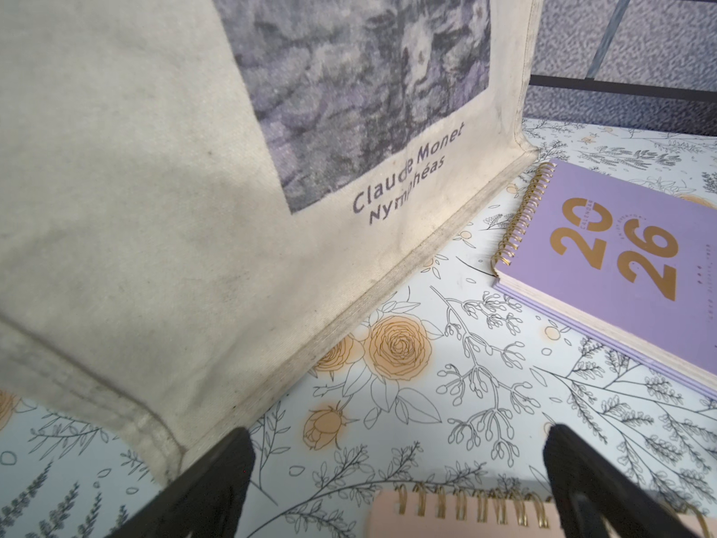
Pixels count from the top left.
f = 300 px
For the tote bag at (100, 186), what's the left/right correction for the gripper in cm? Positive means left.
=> 7.8
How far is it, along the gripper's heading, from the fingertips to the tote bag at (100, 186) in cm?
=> 1.8
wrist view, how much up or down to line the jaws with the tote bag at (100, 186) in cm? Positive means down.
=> -7.0
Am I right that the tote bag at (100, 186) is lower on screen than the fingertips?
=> no
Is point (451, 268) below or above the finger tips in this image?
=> above
